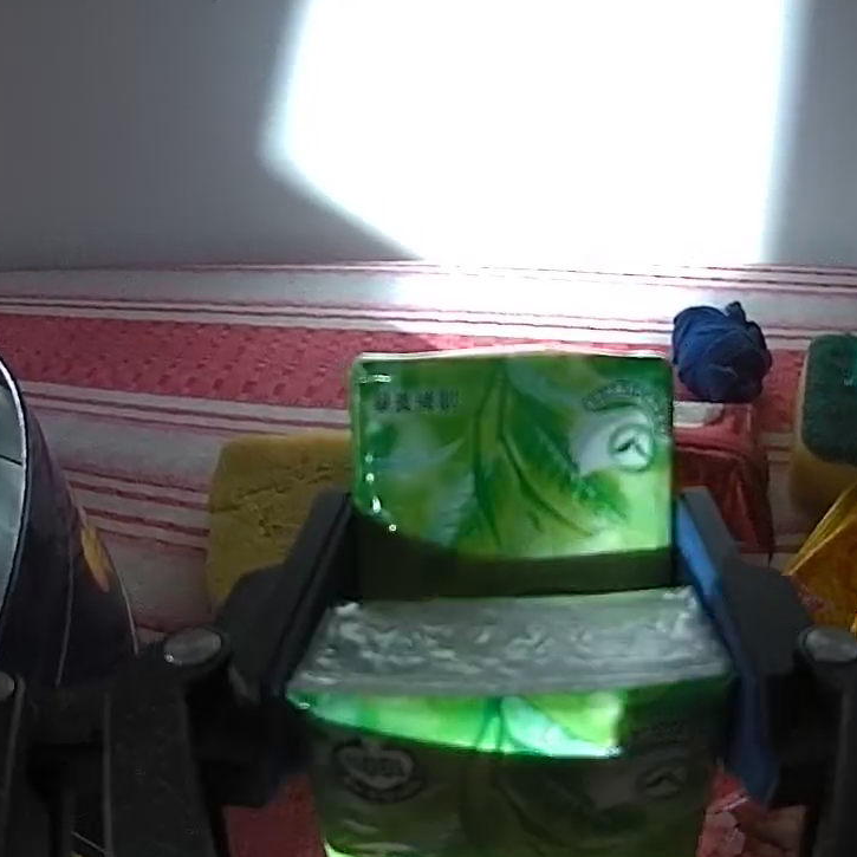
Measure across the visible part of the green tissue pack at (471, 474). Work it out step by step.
True size ~ 5.2 cm
Edges: (351, 478), (672, 468)
Size in the image = sqrt((672 - 351)**2 + (478 - 468)**2) = 321 px
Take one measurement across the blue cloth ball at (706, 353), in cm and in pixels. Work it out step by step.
True size ~ 3.8 cm
Edges: (670, 353), (771, 353)
Size in the image = 771 - 670 = 101 px
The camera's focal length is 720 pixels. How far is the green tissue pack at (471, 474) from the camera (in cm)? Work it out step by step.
Distance from the camera = focal length * true size / size in the image = 720 * 5.2 / 321 = 11.7 cm
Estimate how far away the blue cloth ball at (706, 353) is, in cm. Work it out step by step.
Distance from the camera = focal length * true size / size in the image = 720 * 3.8 / 101 = 27.1 cm
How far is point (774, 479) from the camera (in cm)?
23.4
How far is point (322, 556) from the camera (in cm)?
10.0
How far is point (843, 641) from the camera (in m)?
0.08
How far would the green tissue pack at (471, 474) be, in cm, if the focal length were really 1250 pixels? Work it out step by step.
Distance from the camera = focal length * true size / size in the image = 1250 * 5.2 / 321 = 20.2 cm
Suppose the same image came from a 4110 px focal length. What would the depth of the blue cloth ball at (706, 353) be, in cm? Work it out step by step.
Distance from the camera = focal length * true size / size in the image = 4110 * 3.8 / 101 = 154.6 cm
